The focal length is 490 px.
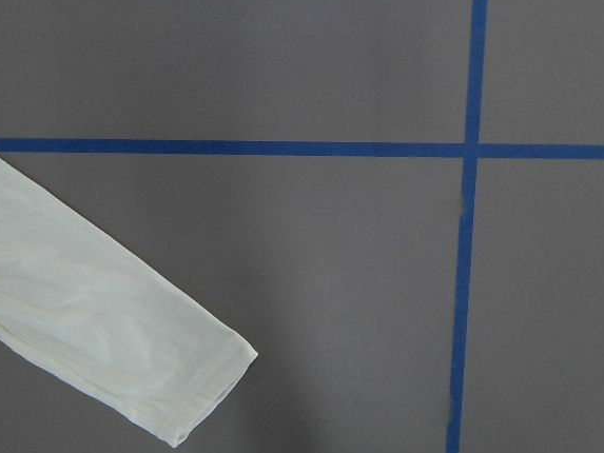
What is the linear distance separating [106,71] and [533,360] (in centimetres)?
37.4

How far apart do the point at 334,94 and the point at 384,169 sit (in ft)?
0.207

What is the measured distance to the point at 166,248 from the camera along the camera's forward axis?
14.04 inches

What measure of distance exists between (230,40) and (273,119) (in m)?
0.061

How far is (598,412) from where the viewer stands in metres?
0.371

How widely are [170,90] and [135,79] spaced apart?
2.5 centimetres

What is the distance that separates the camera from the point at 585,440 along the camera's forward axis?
374mm

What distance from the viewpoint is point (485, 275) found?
35.7 cm

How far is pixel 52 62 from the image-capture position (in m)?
0.338

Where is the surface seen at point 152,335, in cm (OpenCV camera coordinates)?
(-11.2, 8.2, 36.3)

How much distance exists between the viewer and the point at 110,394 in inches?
14.44

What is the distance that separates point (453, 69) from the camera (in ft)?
1.106

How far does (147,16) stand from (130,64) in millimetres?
35

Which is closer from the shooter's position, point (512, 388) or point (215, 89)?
point (215, 89)

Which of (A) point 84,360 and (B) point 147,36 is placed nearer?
(B) point 147,36

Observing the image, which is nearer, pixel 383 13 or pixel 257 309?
pixel 383 13

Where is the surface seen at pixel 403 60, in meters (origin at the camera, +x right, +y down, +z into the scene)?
(0.070, -0.114, 0.336)

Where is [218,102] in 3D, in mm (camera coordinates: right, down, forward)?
(-59, -87, 341)

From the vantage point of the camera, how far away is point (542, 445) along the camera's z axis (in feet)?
1.228

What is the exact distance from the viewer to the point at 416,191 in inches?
13.73

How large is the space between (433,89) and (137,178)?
21.9 cm
